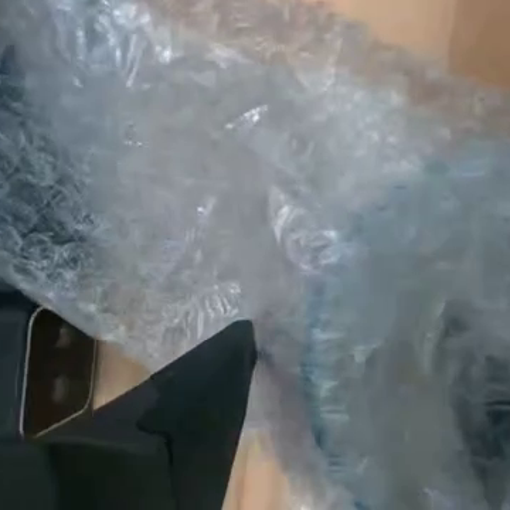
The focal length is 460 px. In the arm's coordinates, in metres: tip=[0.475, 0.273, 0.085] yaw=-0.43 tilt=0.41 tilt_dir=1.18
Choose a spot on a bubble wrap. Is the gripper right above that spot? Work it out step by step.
Bubble wrap: at (204, 165)
Spot straight below the gripper: (328, 315)
Offset right in the picture ≈ -0.046 m
Offset up in the picture ≈ 0.055 m
Picture right, in the arm's axes = (cos(yaw), sin(yaw)) = (cos(-0.43), sin(-0.43)) = (0.909, -0.417)
Picture up, in the arm's axes = (-sin(yaw), cos(yaw)) = (0.417, 0.909)
Move = offset right * picture right + offset up * picture up = -0.046 * (0.909, -0.417) + 0.055 * (0.417, 0.909) = (-0.019, 0.069) m
New position = tip + move = (0.475, 0.273) + (-0.019, 0.069) = (0.456, 0.342) m
Length of the move = sqrt((-0.019)^2 + 0.069^2) = 0.072 m
Lined up (within 0.02 m)? 0.072 >= 0.02, so no
